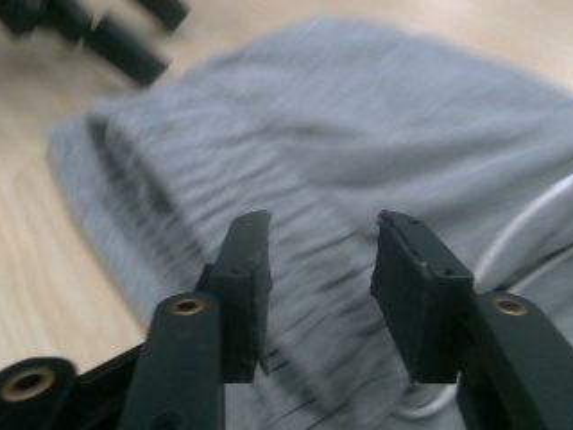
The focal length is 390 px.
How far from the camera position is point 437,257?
0.08 m

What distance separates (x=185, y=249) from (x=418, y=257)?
11.0cm

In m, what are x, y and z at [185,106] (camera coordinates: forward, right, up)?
(0.210, -0.055, 0.059)

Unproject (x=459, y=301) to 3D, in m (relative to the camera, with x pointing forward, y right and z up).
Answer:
(0.073, 0.033, -0.016)

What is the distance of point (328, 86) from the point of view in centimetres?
21.7

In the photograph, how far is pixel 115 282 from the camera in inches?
6.37

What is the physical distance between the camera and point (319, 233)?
6.48 inches

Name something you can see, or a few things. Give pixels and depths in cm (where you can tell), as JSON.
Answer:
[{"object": "drawstring", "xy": [527, 219]}, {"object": "ribbed waistband", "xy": [178, 189], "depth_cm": 17.5}]

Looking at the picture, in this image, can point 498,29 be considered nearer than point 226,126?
No

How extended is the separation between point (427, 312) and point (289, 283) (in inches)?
3.01

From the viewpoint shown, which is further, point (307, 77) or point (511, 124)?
point (307, 77)

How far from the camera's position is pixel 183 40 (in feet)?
0.85

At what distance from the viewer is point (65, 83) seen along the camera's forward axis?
23.7 centimetres

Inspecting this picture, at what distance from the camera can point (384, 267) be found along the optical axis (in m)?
0.10

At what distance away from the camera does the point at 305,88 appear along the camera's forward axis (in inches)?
8.53

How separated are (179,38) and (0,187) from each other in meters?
0.14

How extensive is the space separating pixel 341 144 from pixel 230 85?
7.7cm

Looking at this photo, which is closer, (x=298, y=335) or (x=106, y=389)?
(x=106, y=389)
